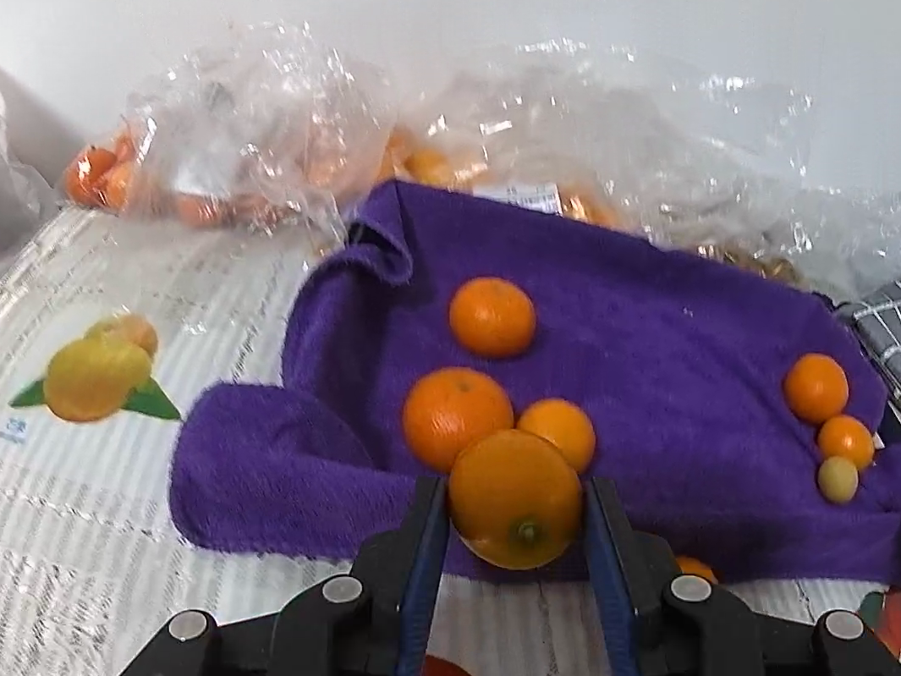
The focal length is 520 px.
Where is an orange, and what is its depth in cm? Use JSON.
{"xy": [514, 498], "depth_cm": 10.9}
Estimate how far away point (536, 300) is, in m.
0.291
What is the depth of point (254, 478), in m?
0.134
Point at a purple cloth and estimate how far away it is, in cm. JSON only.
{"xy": [674, 349], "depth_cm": 29.5}
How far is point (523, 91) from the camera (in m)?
0.327
